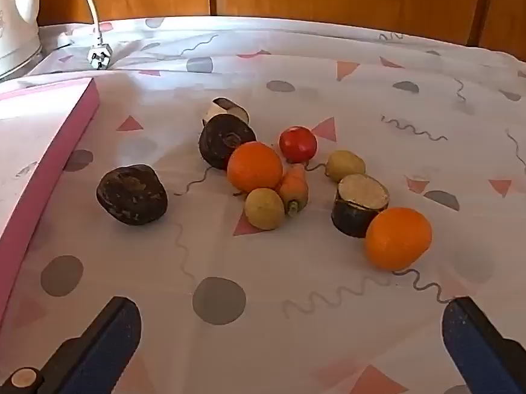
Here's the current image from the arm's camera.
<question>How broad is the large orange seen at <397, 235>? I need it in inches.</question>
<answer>1.6</answer>
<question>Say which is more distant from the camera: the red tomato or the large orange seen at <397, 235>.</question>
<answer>red tomato</answer>
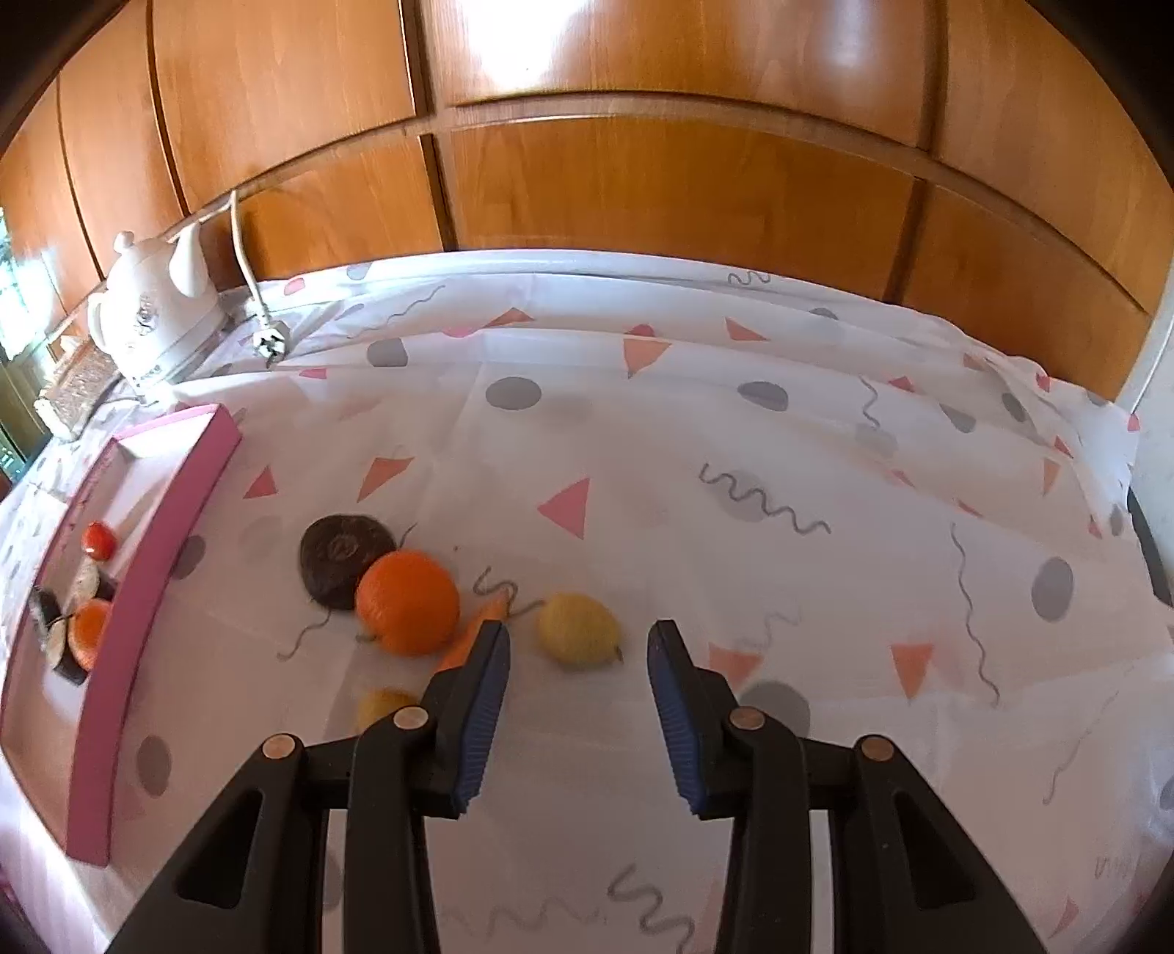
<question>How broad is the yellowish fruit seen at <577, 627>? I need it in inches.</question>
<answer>1.1</answer>
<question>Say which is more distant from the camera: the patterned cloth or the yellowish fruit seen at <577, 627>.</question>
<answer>patterned cloth</answer>
